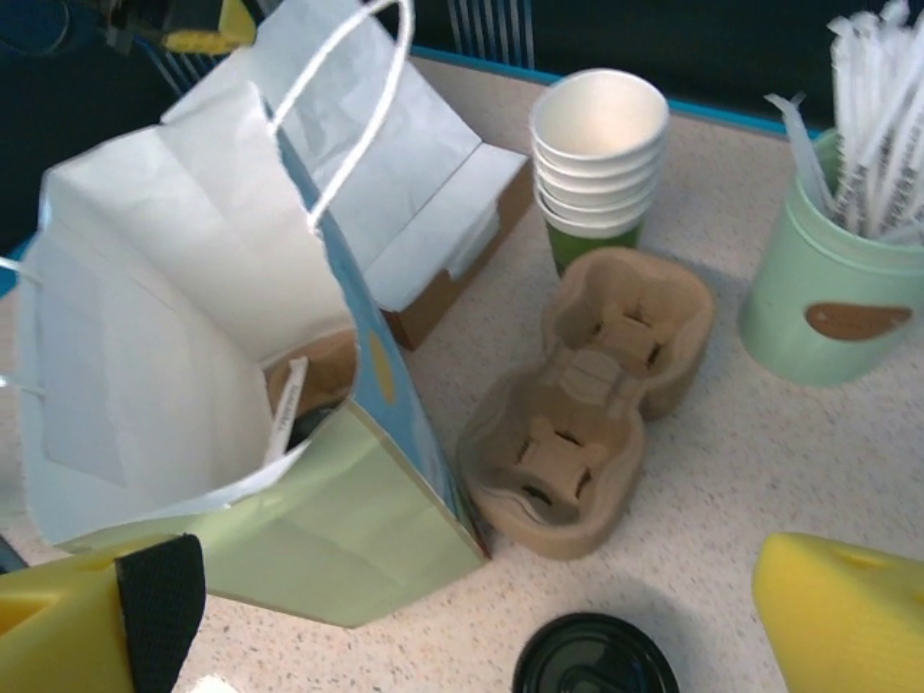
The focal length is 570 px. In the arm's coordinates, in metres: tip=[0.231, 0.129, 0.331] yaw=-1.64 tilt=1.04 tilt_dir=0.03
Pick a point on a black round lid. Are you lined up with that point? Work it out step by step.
Black round lid: pixel (582, 653)
Where the gripper would land if lowered straight down: (550, 668)
Offset right in the picture ~ 0.020 m
Offset up in the picture ~ 0.007 m
Picture right, in the arm's axes = (cos(yaw), sin(yaw)) = (cos(-1.64), sin(-1.64)) = (-0.069, -0.998)
Picture up, in the arm's axes = (-sin(yaw), cos(yaw)) = (0.998, -0.069)
Move = offset right * picture right + offset up * picture up = 0.020 * (-0.069, -0.998) + 0.007 * (0.998, -0.069) = (0.006, -0.020) m
Target = tip + move = (0.231, 0.129) + (0.006, -0.020) = (0.237, 0.109) m
Length of the move = sqrt(0.006**2 + (-0.020)**2) = 0.021 m
Lined up (within 0.02 m)? 0.021 >= 0.02, so no
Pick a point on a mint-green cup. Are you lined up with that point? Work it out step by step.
Mint-green cup: pixel (835, 296)
Where the gripper would land if lowered straight down: (550, 668)
Offset right in the picture ~ 0.196 m
Offset up in the picture ~ 0.195 m
Picture right, in the arm's axes = (cos(yaw), sin(yaw)) = (cos(-1.64), sin(-1.64)) = (-0.069, -0.998)
Picture up, in the arm's axes = (-sin(yaw), cos(yaw)) = (0.998, -0.069)
Move = offset right * picture right + offset up * picture up = 0.196 * (-0.069, -0.998) + 0.195 * (0.998, -0.069) = (0.181, -0.209) m
Target = tip + move = (0.231, 0.129) + (0.181, -0.209) = (0.412, -0.080) m
Length of the move = sqrt(0.181**2 + (-0.209)**2) = 0.276 m
Lined up (within 0.02 m)? 0.276 >= 0.02, so no
